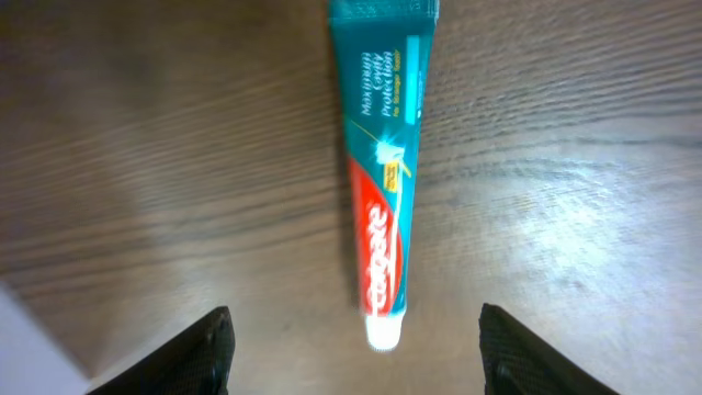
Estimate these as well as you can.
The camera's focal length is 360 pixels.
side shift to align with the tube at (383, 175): 0.5 in to the right
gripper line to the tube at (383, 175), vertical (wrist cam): 1.0 in up
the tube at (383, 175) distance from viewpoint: 5.0 in
